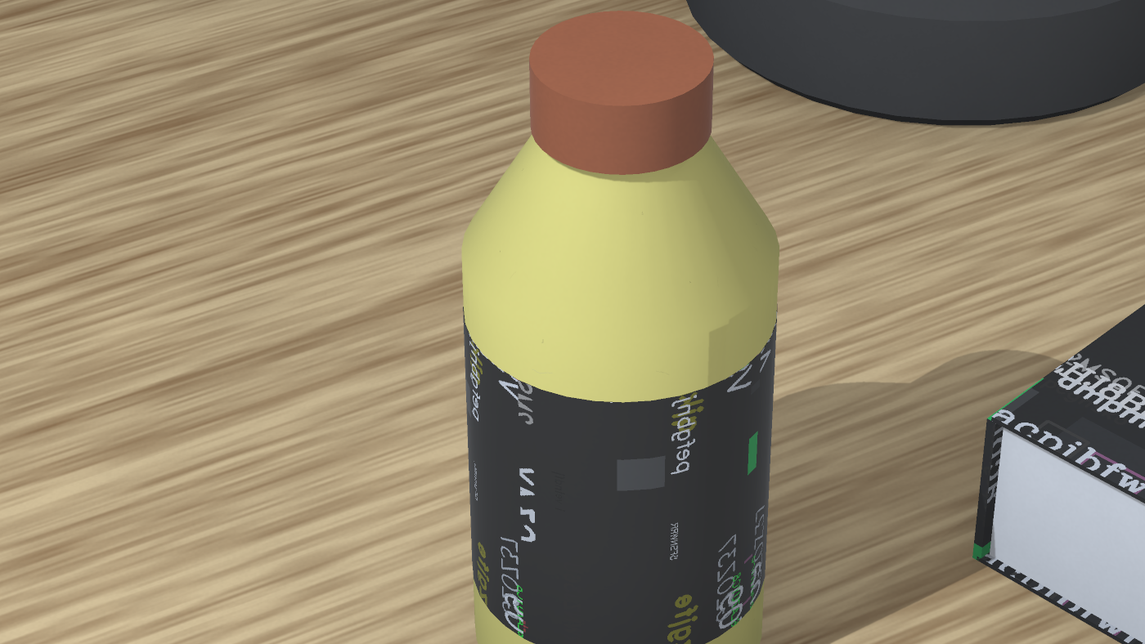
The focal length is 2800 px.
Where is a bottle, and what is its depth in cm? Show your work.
Pixel: (619, 355)
Edge pixels: (464, 327), (775, 327)
Apparent size = 775 - 464 = 311 px
Actual size ≈ 5.3 cm
Depth = focal length · actual size / apparent size = 2800 · 5.3 / 311 = 47.7 cm
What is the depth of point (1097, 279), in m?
0.616
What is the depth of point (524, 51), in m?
0.696
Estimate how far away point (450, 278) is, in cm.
61.8
